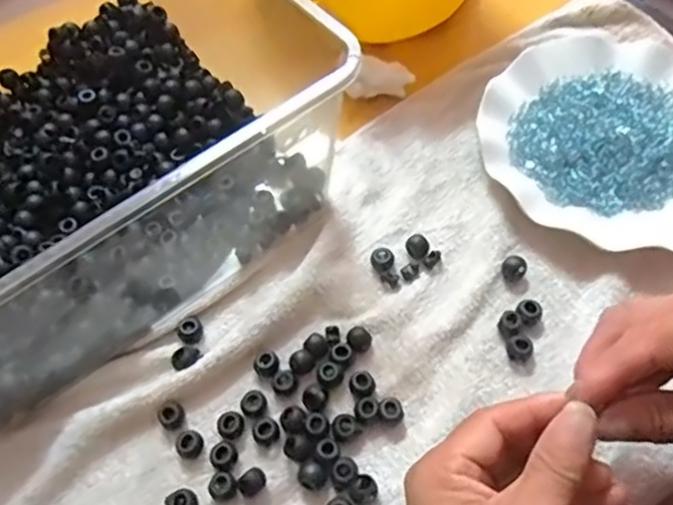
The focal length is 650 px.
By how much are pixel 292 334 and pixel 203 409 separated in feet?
0.229

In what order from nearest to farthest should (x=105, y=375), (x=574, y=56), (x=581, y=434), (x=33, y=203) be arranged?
1. (x=581, y=434)
2. (x=105, y=375)
3. (x=33, y=203)
4. (x=574, y=56)

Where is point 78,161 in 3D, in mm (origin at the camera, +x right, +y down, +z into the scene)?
(-184, -64, 462)

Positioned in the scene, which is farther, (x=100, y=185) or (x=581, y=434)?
(x=100, y=185)

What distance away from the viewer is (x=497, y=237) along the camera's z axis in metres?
0.433

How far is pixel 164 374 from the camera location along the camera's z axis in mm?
390

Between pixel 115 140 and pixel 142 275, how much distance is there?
0.380ft

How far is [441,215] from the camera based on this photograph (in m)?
0.448

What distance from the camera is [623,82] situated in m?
0.478

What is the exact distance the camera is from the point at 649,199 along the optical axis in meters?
0.435

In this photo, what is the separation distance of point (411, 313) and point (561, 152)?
0.154m

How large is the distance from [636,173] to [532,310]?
126mm

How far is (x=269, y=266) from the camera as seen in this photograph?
43.1cm

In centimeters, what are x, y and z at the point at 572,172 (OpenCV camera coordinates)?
(16.0, -5.4, 43.9)

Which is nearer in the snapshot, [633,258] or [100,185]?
[633,258]

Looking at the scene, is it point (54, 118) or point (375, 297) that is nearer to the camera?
point (375, 297)

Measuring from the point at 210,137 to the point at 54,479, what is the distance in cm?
24.8

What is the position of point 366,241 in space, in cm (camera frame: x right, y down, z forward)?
(2.1, -0.7, 43.9)

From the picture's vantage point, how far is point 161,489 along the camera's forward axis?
363mm

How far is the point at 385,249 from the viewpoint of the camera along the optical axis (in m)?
0.426

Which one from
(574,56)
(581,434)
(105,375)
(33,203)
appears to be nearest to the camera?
(581,434)

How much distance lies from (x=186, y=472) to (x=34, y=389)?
9.9cm

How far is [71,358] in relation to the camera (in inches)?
15.06
